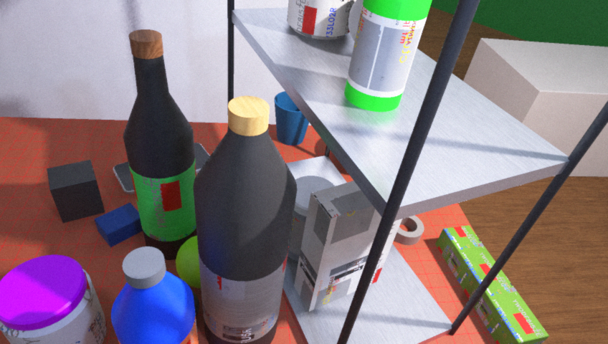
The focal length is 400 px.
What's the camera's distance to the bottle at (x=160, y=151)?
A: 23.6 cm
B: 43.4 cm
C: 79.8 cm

B

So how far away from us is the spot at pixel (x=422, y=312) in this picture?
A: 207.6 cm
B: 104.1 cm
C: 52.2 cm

C

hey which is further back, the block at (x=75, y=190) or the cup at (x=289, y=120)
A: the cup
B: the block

A

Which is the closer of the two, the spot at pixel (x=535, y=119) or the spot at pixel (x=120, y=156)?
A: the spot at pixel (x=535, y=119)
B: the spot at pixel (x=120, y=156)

B

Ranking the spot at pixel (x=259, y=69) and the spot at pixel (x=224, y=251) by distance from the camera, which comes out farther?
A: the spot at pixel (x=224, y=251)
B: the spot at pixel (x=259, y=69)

B

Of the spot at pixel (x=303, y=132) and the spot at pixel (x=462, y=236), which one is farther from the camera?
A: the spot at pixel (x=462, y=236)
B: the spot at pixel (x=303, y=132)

B

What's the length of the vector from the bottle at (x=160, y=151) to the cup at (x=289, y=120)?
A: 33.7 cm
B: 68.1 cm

A

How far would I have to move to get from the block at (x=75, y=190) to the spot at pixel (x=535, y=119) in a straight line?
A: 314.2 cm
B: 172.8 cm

B

